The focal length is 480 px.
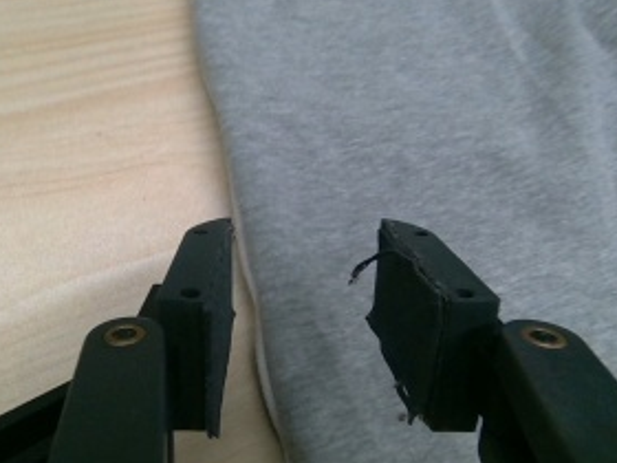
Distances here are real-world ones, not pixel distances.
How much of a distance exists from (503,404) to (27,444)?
0.07 metres

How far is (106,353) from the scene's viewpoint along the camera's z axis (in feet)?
0.21

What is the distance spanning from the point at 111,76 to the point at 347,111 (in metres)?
0.08

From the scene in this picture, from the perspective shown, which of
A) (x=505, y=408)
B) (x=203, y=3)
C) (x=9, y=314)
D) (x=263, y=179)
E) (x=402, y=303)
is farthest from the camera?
(x=203, y=3)

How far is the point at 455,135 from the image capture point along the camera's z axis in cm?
17.0

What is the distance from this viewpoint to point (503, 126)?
177 mm

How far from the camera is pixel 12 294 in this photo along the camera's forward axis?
0.11m

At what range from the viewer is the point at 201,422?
0.250 feet

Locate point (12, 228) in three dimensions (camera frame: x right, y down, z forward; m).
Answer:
(-0.080, -0.001, 0.122)

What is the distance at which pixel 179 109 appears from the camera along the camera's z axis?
0.15m

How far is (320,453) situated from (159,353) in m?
0.06

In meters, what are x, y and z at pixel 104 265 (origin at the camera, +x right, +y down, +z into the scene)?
(-0.054, 0.009, 0.123)

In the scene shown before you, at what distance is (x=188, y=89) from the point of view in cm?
15.7

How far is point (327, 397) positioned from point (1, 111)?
126 millimetres

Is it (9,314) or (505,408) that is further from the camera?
(9,314)

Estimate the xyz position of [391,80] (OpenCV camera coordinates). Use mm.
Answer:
(29, -54, 176)

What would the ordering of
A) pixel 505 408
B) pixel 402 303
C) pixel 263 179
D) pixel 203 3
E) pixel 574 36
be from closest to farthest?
pixel 505 408 < pixel 402 303 < pixel 263 179 < pixel 203 3 < pixel 574 36

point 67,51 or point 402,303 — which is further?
point 67,51

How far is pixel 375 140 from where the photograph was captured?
0.525 ft

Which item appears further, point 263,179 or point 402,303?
point 263,179

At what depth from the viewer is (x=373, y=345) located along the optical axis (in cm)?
12.8

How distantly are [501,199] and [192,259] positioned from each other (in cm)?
11.4
